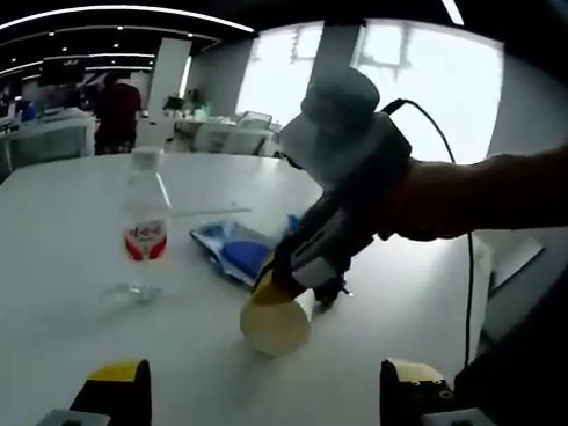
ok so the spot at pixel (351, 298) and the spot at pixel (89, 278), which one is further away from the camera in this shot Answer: The spot at pixel (351, 298)
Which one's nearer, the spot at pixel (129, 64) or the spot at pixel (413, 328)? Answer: The spot at pixel (413, 328)
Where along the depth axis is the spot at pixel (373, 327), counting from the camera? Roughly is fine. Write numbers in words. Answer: Thirty-two centimetres
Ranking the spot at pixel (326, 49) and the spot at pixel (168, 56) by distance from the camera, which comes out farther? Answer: The spot at pixel (168, 56)
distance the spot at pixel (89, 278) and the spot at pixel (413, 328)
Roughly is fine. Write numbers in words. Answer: Fifty-two centimetres
